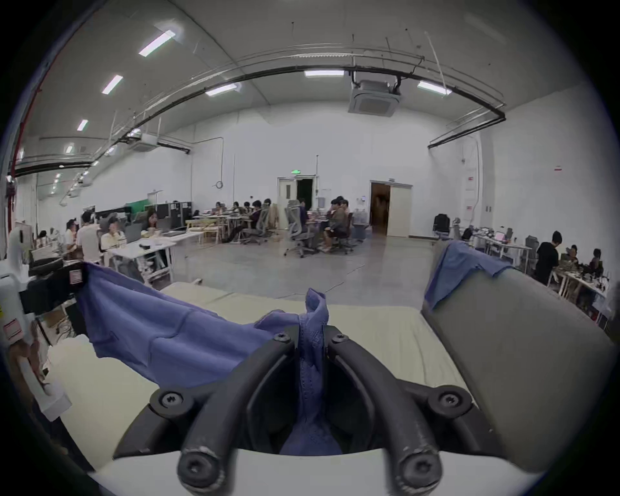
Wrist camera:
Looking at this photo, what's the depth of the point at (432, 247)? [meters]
5.39 m
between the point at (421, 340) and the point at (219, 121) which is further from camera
the point at (219, 121)
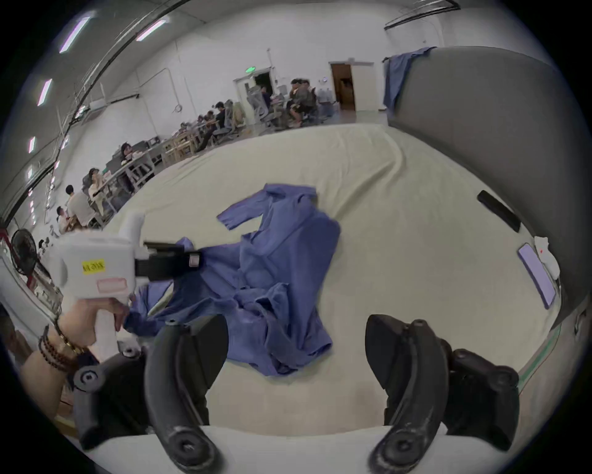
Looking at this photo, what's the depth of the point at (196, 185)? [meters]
0.65 m
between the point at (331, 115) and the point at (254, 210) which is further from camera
the point at (331, 115)
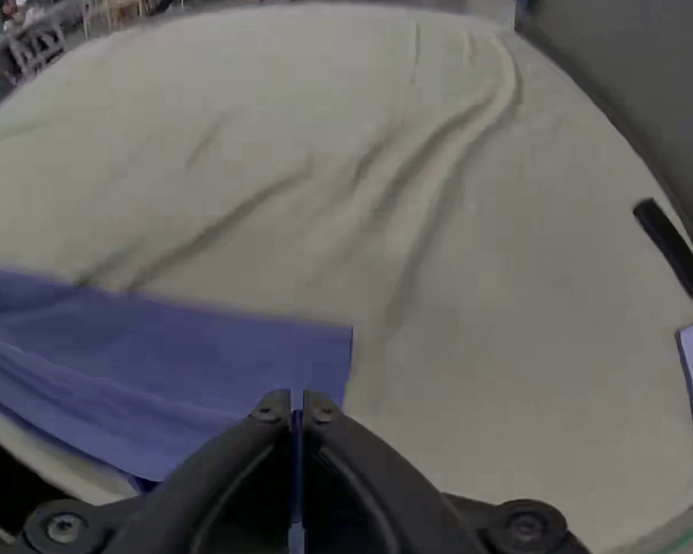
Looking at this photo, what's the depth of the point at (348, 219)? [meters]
0.33 m
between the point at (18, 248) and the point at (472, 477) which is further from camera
the point at (18, 248)
